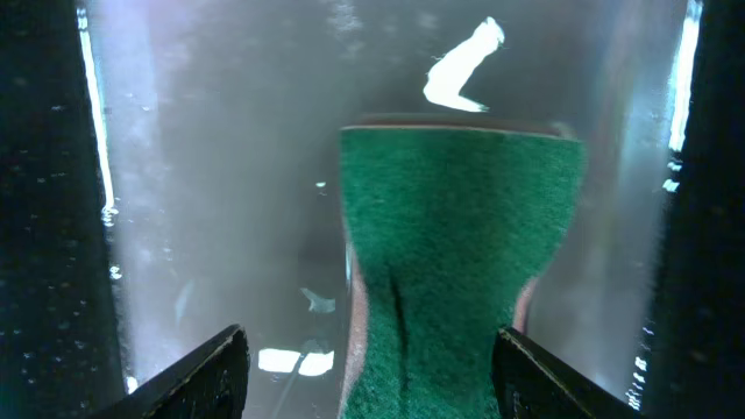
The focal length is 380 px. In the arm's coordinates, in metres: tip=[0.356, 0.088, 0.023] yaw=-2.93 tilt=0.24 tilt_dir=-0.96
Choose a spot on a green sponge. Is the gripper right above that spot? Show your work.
Green sponge: pixel (459, 192)
Spot straight below the gripper: (370, 336)
Error right in the image ≈ 0.021 m
Error up in the image ≈ 0.040 m
Image right, in the arm's axes = (cos(yaw), sin(yaw)) = (cos(-2.93), sin(-2.93)) = (-0.978, -0.210)
Image up, in the arm's axes = (-sin(yaw), cos(yaw)) = (0.210, -0.978)
Move = error right * image right + error up * image up = 0.021 * (-0.978, -0.210) + 0.040 * (0.210, -0.978) = (-0.012, -0.044) m
Target = tip + move = (0.356, 0.088) + (-0.012, -0.044) = (0.344, 0.044) m
Distance to move = sqrt((-0.012)^2 + (-0.044)^2) = 0.046 m
Lined up (within 0.02 m)? 0.046 >= 0.02, so no
